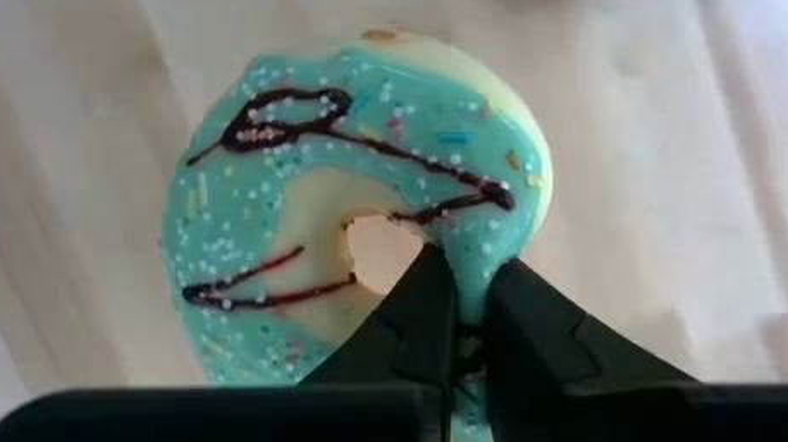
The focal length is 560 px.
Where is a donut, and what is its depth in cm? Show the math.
Position in the image: (367, 128)
Edges: (164, 256), (538, 132)
Apparent size = sqrt((538 - 164)**2 + (256 - 132)**2) = 394 px
Actual size ~ 7.0 cm
Distance from the camera = focal length * actual size / apparent size = 560 * 7.0 / 394 = 9.9 cm
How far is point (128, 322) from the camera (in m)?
0.170
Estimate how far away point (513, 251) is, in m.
0.093
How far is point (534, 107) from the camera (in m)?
0.190
